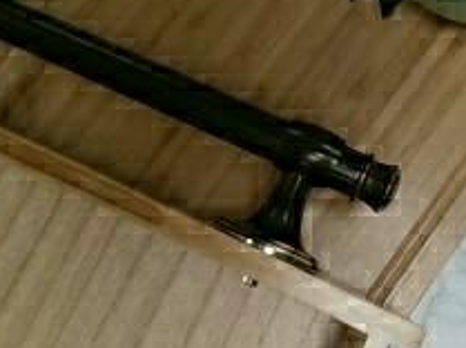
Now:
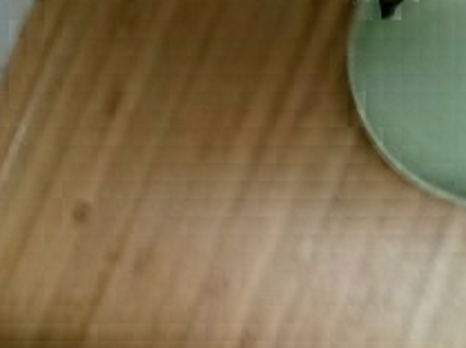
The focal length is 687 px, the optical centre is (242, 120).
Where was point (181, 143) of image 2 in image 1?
out of view
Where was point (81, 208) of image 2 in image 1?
out of view
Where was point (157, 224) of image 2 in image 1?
out of view
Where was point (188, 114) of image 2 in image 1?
out of view
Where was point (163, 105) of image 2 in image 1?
out of view
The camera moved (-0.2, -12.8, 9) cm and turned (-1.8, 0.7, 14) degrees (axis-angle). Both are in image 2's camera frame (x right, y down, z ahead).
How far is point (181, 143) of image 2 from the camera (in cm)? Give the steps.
In image 1: out of view, so can't triangulate
Depth by eye ≈ 32.7 cm
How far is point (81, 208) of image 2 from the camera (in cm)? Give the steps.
In image 1: out of view, so can't triangulate
Depth by eye ≈ 32.8 cm
